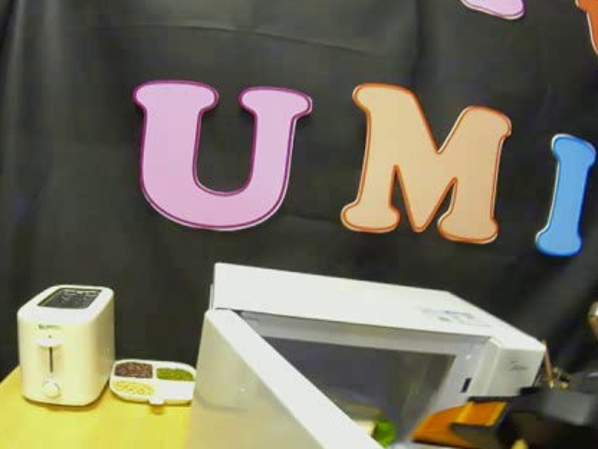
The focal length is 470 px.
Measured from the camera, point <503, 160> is 88.2 cm away.
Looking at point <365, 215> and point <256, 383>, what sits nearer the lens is point <256, 383>.
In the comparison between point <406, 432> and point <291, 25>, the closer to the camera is point <406, 432>.
